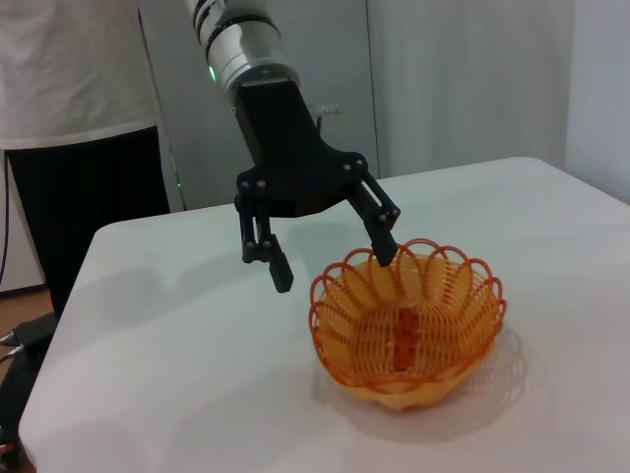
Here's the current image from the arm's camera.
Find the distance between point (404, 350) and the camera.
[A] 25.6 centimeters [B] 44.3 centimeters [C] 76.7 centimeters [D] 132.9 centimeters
[B] 44.3 centimeters
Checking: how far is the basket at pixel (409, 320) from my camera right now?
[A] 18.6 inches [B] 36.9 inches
[A] 18.6 inches
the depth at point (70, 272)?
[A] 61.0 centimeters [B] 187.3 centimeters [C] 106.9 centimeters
[C] 106.9 centimeters
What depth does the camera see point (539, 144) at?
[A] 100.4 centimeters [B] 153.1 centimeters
[A] 100.4 centimeters
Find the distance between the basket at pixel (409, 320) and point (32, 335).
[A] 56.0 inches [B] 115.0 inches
[A] 56.0 inches
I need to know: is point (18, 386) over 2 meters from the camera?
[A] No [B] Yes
[A] No
